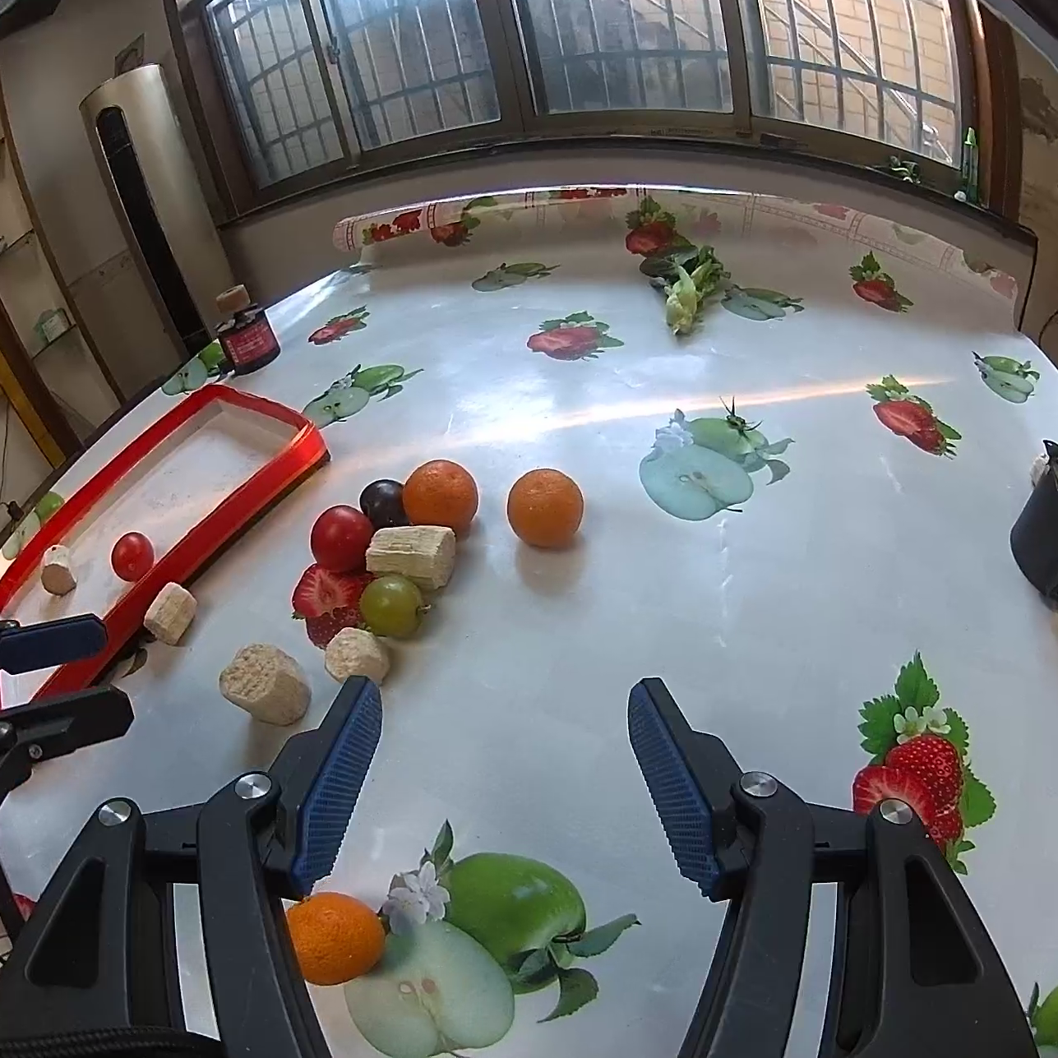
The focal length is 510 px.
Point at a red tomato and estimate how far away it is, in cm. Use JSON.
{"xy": [339, 536], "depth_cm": 23.1}
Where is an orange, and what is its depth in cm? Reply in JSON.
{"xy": [545, 503], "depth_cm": 21.7}
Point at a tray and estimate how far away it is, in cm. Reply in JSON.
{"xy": [225, 450], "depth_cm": 35.3}
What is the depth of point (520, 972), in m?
0.12
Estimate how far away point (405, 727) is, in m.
0.19
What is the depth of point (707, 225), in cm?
44.7
